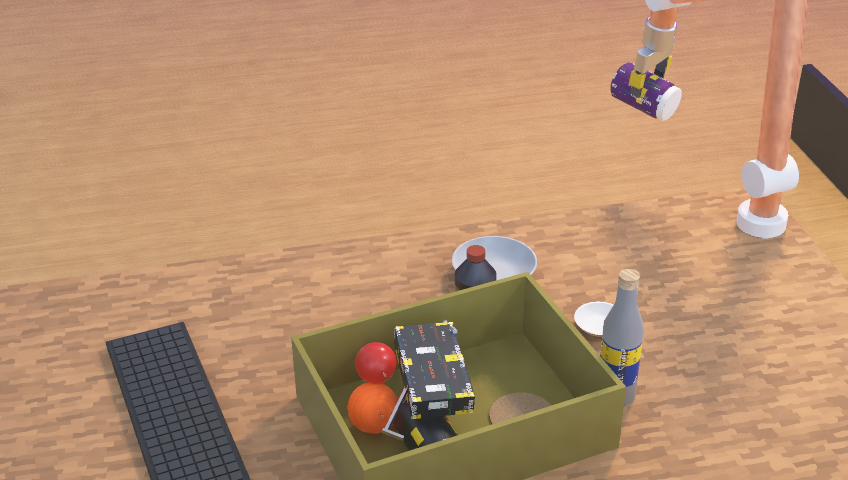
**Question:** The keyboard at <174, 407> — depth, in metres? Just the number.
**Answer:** 1.8

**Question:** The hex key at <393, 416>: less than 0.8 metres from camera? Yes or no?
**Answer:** no

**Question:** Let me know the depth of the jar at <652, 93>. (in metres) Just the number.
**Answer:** 2.5

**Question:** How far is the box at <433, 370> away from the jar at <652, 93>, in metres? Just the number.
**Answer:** 1.0

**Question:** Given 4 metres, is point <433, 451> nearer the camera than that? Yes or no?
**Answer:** yes

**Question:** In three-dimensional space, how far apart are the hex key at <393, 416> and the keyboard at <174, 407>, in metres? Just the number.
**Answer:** 0.4

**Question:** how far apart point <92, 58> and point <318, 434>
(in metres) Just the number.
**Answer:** 3.1

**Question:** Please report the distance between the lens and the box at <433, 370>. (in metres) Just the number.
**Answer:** 1.8

